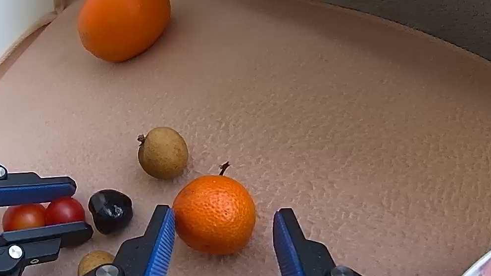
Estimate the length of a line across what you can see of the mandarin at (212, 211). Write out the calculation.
Actual size ≈ 3.6 cm
Opposite edges: (195, 178), (234, 254)
Apparent size = √((234 − 195)² + (254 − 178)²) = 85 px
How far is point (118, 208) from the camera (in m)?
0.149
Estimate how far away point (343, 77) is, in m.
0.169
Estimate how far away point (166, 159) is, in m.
0.149
